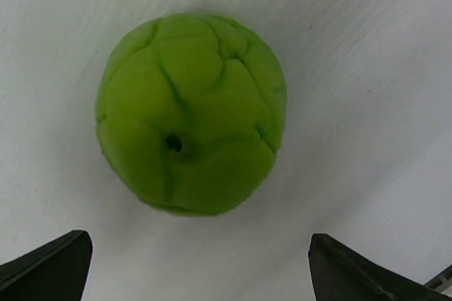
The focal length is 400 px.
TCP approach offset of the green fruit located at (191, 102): 0.8 cm.
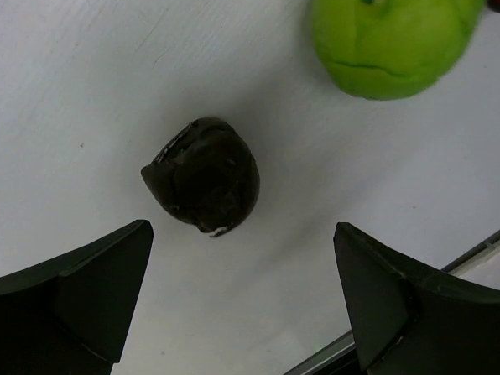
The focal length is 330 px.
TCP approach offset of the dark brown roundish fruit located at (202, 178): 2.4 cm.
